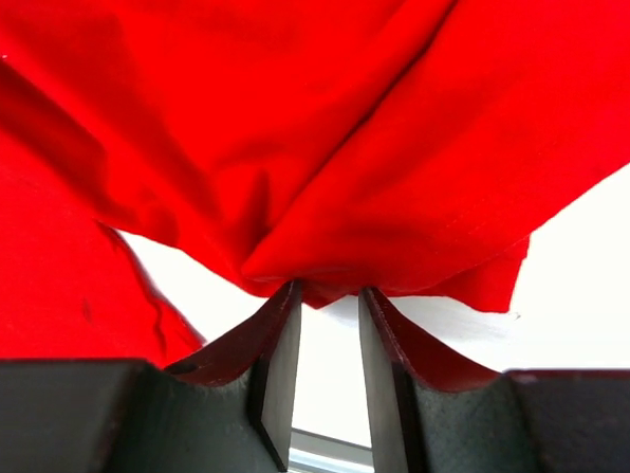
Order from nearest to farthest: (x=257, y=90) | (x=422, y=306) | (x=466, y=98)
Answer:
(x=466, y=98) → (x=257, y=90) → (x=422, y=306)

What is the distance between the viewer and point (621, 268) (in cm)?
14.1

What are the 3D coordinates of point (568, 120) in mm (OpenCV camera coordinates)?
(68, -31, 107)

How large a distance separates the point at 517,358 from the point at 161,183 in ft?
0.50

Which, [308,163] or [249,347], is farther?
[308,163]

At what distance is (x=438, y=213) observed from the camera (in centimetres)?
12.1

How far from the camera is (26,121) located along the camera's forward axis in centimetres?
13.8

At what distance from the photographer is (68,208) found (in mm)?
164

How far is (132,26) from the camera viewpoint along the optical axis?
0.13 m

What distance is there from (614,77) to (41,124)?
17.1 cm

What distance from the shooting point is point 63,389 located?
3.3 cm

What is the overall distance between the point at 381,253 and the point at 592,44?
0.260ft

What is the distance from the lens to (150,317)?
0.18 m

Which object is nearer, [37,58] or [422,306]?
[37,58]

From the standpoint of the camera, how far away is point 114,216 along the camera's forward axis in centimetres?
15.4

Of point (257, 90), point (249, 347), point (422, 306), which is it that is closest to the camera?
point (249, 347)

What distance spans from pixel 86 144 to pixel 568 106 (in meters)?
0.15

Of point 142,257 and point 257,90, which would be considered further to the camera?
point 142,257

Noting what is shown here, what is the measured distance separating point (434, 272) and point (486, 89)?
57mm

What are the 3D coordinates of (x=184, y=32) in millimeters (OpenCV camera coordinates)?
(-40, -62, 128)

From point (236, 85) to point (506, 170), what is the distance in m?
0.09

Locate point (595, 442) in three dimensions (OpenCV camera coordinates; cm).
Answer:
(2.0, 1.5, 2.9)

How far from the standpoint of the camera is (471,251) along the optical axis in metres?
0.12
